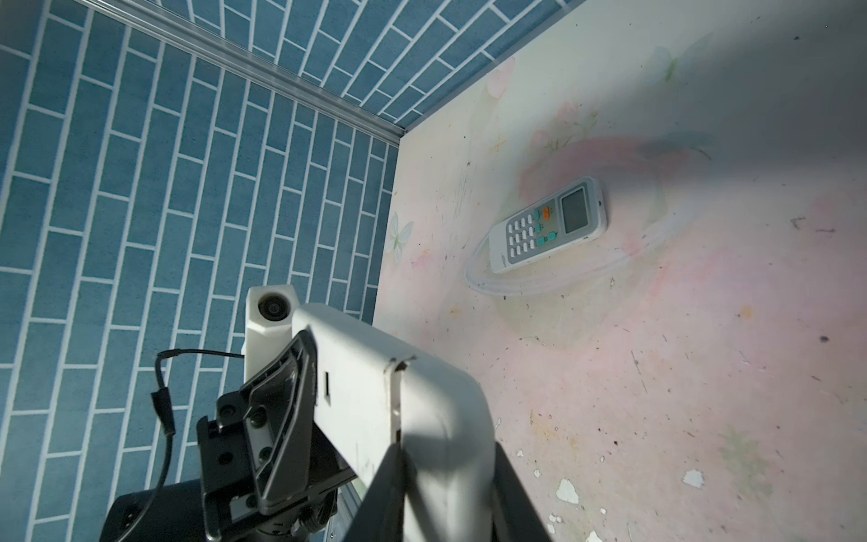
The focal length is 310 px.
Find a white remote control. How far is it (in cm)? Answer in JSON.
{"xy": [564, 219], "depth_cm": 29.1}
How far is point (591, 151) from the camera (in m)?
0.295
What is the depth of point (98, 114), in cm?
46.8
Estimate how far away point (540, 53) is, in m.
0.367
